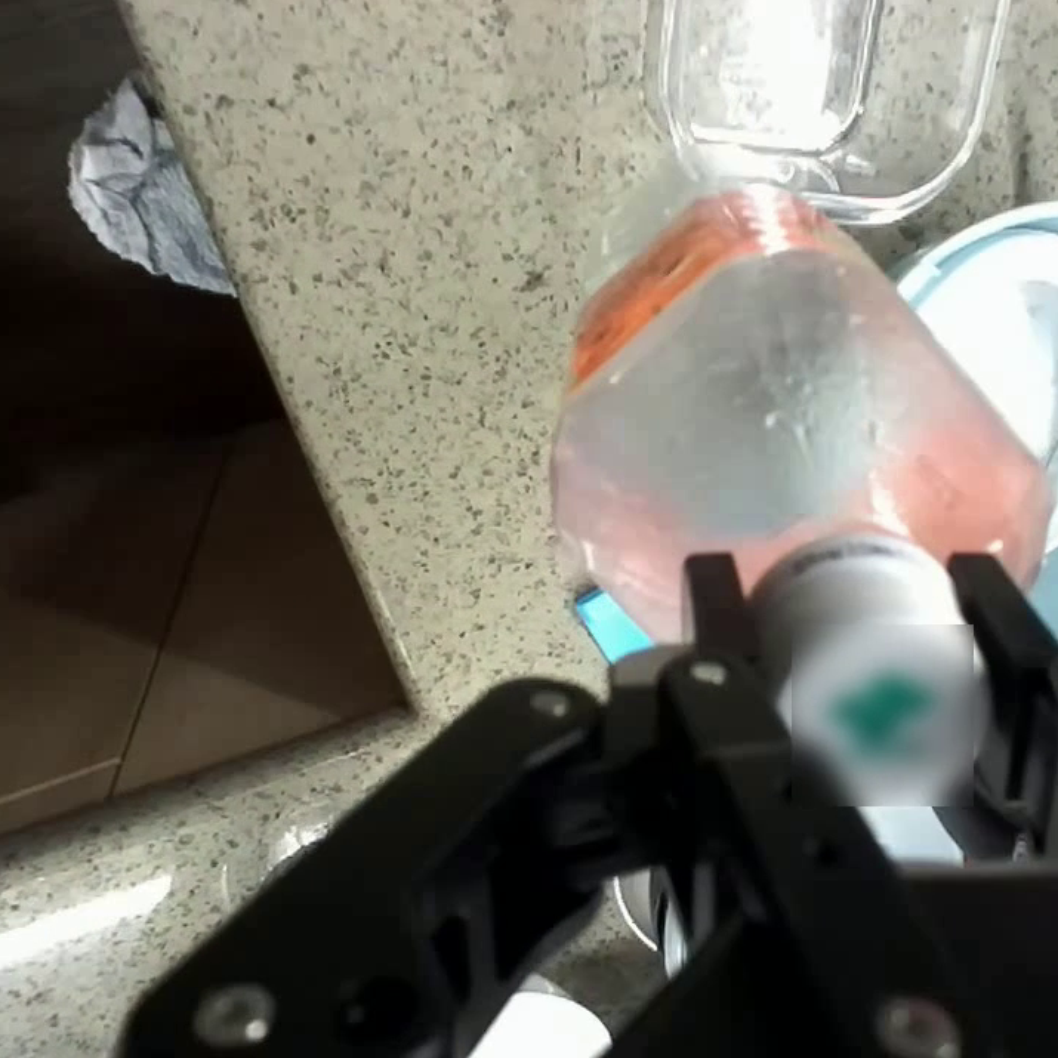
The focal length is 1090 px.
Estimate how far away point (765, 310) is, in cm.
18.9
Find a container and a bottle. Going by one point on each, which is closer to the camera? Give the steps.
Container: pixel (816, 86), depth ≈ 48.8 cm
Bottle: pixel (776, 426), depth ≈ 18.0 cm
Compare the depths: 18.0 < 48.8
Closer: bottle
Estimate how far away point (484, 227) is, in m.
0.477
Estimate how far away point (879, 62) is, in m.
0.491
